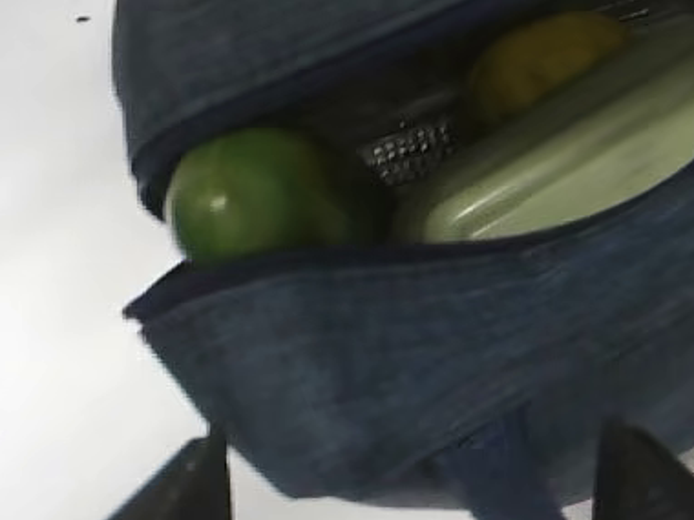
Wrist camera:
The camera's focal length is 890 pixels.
Taking x as the pixel column, increasing rightward, which object would argmin over x return: the yellow-orange pear or the smooth dark green cucumber?
the smooth dark green cucumber
Hauling the smooth dark green cucumber over to the yellow-orange pear, which side of the smooth dark green cucumber is the leading side, right or left?
right
If a ripple spread out evenly in all directions from the camera, which object would it pass second, the yellow-orange pear or the smooth dark green cucumber?
the yellow-orange pear
With pixel rows counted downward from the top edge, which has the larger row number, the smooth dark green cucumber or the yellow-orange pear?
the smooth dark green cucumber
If the gripper always grabs whichever remaining object is closest to the camera, would it grab the smooth dark green cucumber earlier than the yellow-orange pear?
yes
Suppose the image is a map with north at the bottom. Is the smooth dark green cucumber north of the yellow-orange pear?
yes
